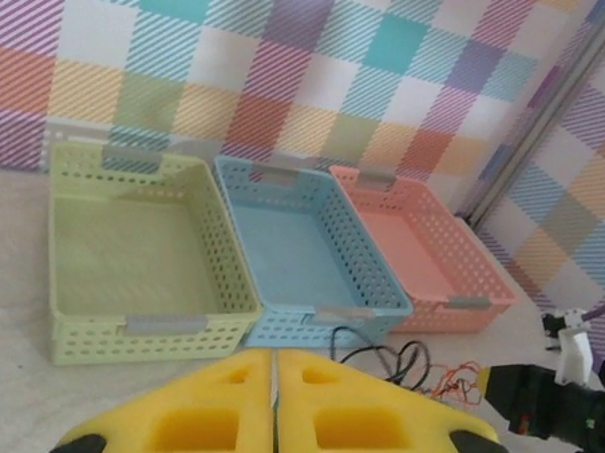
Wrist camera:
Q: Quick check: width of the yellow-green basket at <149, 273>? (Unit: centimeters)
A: 22.2 centimeters
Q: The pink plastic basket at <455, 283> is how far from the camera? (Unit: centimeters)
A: 85.1 centimeters
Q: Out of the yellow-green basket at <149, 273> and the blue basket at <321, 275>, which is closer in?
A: the yellow-green basket
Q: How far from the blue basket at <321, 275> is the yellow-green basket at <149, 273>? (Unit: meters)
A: 0.252 meters
